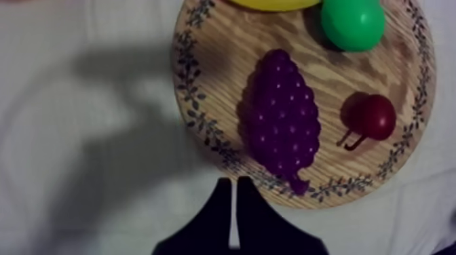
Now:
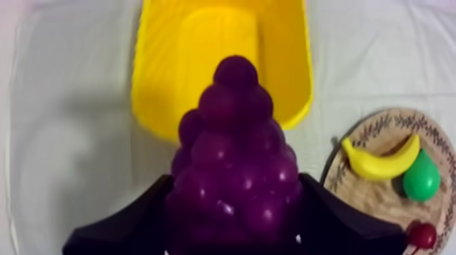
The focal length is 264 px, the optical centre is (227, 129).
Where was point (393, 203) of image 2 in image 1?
[312, 56]
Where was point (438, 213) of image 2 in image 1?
[401, 91]
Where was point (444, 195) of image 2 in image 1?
[408, 64]
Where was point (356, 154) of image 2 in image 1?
out of view
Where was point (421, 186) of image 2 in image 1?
[346, 20]
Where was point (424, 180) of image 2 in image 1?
[351, 10]
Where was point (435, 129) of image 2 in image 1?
out of view
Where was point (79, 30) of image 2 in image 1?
out of view
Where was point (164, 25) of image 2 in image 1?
out of view
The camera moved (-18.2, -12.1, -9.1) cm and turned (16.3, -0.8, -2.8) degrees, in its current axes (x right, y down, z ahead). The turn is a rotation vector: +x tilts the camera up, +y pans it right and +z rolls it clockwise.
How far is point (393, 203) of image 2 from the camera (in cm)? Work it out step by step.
Match in image 1: (312, 56)
Lens distortion: too large to triangulate
Depth: about 36.6 cm
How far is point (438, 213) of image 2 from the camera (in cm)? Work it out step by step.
Match in image 1: (401, 91)
Lens distortion: too large to triangulate
Depth: about 36.2 cm
